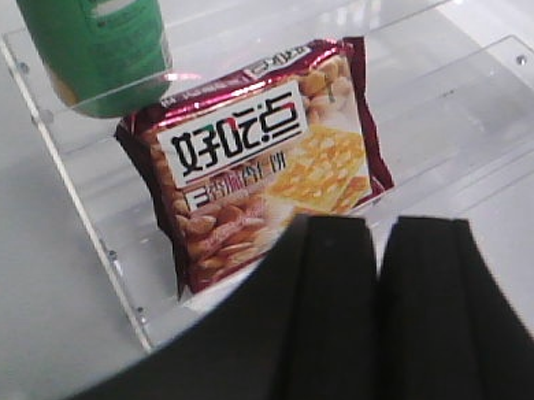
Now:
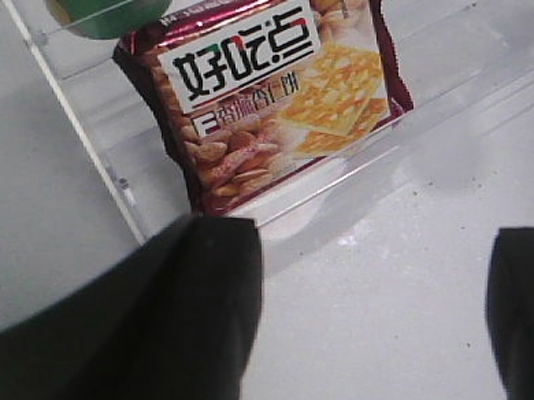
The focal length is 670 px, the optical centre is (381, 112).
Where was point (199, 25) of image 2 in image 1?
[196, 107]
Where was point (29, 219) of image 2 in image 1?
[18, 292]
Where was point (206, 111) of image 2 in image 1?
[198, 186]
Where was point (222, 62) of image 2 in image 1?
[216, 141]
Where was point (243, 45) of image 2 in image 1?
[236, 126]
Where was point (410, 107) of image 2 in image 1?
[390, 185]
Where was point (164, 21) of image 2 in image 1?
[164, 103]
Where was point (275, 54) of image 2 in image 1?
[265, 134]
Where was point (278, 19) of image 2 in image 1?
[270, 103]
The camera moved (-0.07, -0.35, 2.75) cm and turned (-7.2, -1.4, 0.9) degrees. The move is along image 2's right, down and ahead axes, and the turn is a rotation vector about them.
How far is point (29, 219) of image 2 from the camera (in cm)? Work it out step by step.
In image 1: (18, 292)
Lens distortion: small
Corrected for the turn = (18, 292) rotated by (7.2, 1.4, -0.9) degrees = (50, 208)
Shift in x = 50 - 29 = 21 px
Pixels from centre = 50 - 381 = -331 px
Depth = (focal length × move right - pixels from centre × move ahead) / shift = (670 × (-0.07) - (-331) × 2.75) / 21 = (-46.9 - (-910.25)) / 21 = 863.35 / 21 = 41.1 cm
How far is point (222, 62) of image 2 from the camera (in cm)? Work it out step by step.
In image 1: (216, 141)
Lens distortion: small
Corrected for the turn = (216, 141) rotated by (7.2, 1.4, -0.9) degrees = (233, 59)
Shift in x = 233 - 222 = 11 px
Pixels from centre = 233 - 381 = -148 px
Depth = (focal length × move right - pixels from centre × move ahead) / shift = (670 × (-0.07) - (-148) × 2.75) / 11 = (-46.9 - (-407)) / 11 = 360.1 / 11 = 32.7 cm
